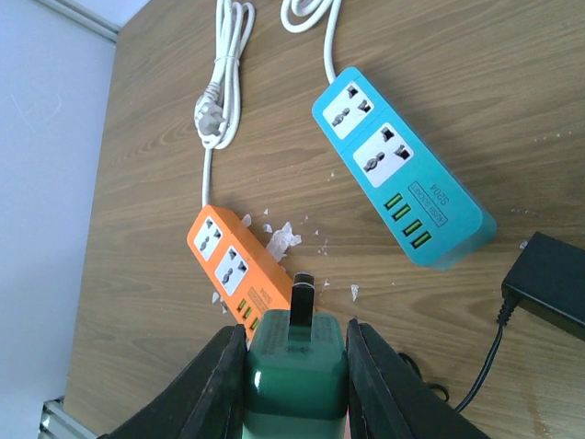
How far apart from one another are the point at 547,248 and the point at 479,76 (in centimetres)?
12.6

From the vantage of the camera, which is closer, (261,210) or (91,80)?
(261,210)

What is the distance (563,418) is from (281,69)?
352 millimetres

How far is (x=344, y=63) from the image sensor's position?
1.037 ft

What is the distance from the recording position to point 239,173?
38.5 centimetres

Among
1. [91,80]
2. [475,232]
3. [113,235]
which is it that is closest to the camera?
[475,232]

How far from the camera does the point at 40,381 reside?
608 mm

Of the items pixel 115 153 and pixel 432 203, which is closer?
pixel 432 203

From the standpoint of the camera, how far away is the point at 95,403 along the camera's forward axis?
51.3 centimetres

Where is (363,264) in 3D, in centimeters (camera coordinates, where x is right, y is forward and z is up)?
(5.3, 27.0, -3.4)

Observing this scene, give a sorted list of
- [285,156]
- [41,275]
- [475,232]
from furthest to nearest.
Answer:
[41,275], [285,156], [475,232]

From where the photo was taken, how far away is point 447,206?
20.6 cm

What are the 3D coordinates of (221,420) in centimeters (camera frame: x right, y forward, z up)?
(-1.0, 5.2, -2.9)

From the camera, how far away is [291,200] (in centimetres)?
33.0

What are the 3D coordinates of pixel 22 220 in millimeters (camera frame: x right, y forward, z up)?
(-457, 605, -2)

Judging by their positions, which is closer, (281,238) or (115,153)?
(281,238)

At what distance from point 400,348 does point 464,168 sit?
126 mm

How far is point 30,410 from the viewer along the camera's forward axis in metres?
0.598

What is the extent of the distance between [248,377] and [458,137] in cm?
22.8

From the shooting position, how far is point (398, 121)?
23.6 centimetres

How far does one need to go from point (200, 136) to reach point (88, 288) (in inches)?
14.27

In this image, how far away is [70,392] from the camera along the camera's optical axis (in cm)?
57.4

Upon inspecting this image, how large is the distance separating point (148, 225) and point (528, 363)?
1.482 feet
